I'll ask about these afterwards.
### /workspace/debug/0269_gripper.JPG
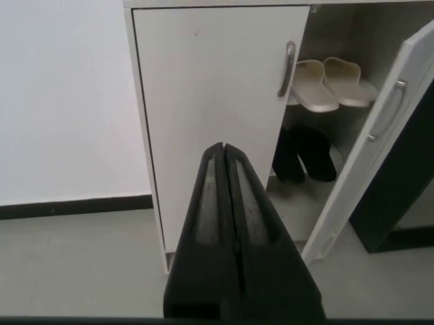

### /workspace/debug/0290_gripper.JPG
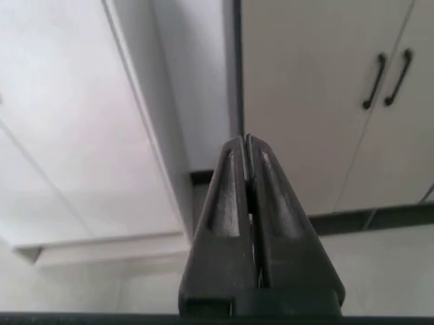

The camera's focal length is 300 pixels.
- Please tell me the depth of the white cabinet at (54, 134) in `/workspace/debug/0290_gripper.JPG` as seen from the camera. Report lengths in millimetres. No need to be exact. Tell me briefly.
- Maybe 666mm.
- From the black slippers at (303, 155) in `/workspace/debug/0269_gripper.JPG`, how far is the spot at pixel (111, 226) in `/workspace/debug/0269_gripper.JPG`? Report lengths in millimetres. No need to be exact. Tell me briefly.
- ~758mm
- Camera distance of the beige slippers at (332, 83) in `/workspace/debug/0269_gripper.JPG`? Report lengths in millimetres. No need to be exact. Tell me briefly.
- Depth: 719mm.
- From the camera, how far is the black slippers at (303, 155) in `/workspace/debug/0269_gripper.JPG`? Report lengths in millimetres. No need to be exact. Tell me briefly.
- Somewhere near 892mm.
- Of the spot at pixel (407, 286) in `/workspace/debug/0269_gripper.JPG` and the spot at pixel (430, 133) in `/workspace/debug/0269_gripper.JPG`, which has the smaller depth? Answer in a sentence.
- The closer one is the spot at pixel (430, 133) in `/workspace/debug/0269_gripper.JPG`.
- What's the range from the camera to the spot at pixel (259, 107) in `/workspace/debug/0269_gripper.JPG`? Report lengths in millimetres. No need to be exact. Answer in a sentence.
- The spot at pixel (259, 107) in `/workspace/debug/0269_gripper.JPG` sits about 590mm away.
